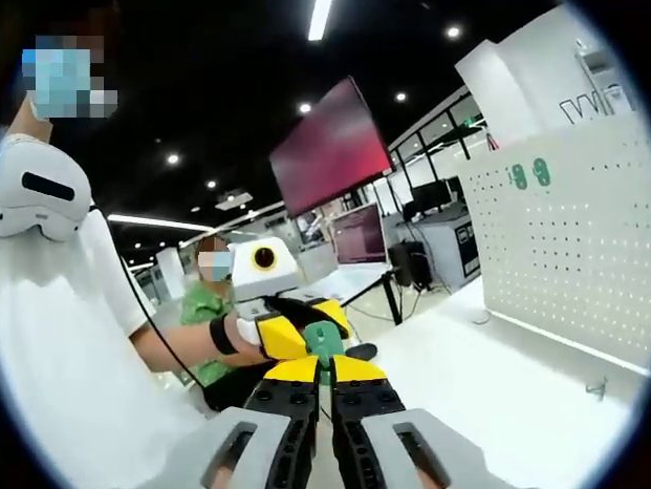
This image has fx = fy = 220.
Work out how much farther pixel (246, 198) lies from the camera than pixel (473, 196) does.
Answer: 478 centimeters
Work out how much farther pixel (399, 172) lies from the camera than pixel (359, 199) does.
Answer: 425 centimeters
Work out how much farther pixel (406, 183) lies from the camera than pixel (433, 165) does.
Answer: 104 centimeters
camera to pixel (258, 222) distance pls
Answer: 540 centimeters
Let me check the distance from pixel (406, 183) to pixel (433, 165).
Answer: 108 centimeters
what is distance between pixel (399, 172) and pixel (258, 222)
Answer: 377 centimeters
